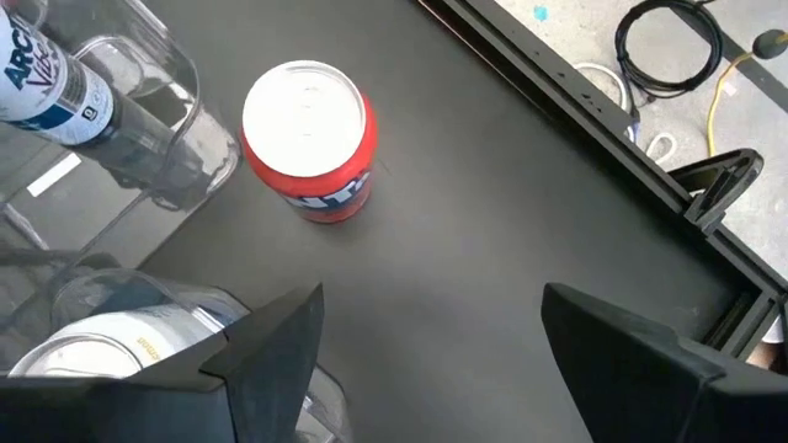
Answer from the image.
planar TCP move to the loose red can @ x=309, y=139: Left: 5.0 centimeters, up: 2.9 centimeters.
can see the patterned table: No.
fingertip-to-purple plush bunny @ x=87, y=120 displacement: Not in the image.
